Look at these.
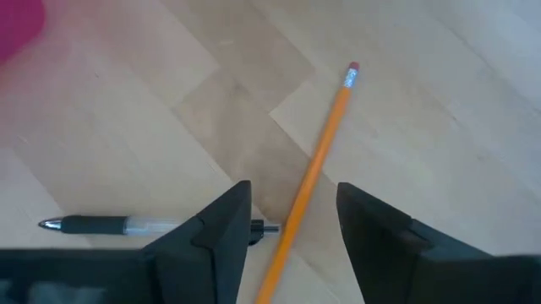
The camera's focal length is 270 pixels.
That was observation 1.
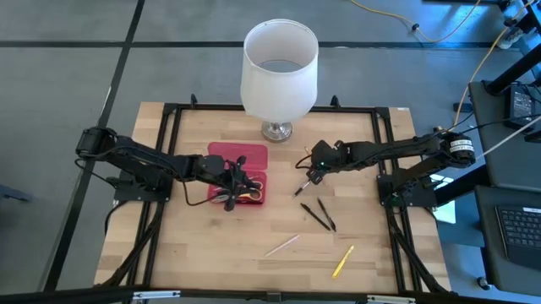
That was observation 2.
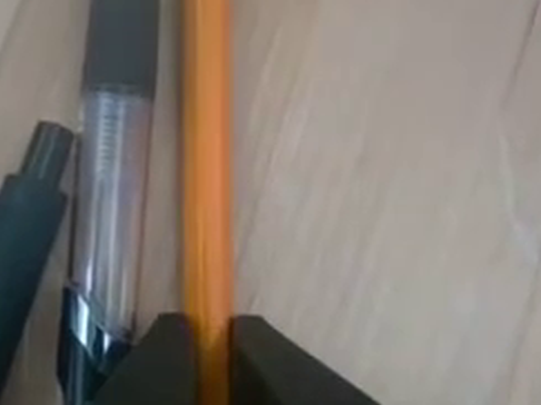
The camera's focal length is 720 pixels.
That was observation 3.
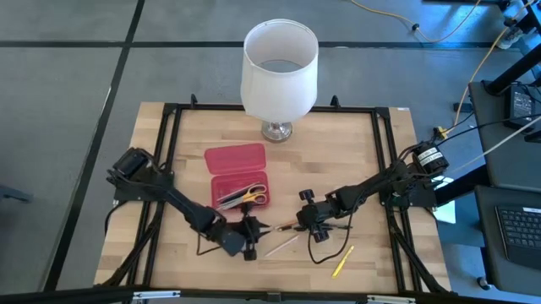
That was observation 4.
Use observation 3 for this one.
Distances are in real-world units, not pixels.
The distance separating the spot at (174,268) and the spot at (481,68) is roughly 6 cm.
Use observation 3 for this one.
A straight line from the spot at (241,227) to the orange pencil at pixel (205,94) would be 2 cm long.
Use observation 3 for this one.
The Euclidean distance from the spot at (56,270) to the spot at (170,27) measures 4 cm.
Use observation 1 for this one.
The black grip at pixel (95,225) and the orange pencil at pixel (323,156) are 15 cm apart.
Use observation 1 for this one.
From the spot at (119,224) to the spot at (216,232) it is 13 cm.
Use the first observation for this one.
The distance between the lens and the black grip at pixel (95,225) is 17 cm.
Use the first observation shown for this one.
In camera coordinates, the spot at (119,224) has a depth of 17 cm.
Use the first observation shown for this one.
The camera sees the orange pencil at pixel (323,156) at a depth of 18 cm.
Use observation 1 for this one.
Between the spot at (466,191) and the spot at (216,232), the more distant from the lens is the spot at (466,191).
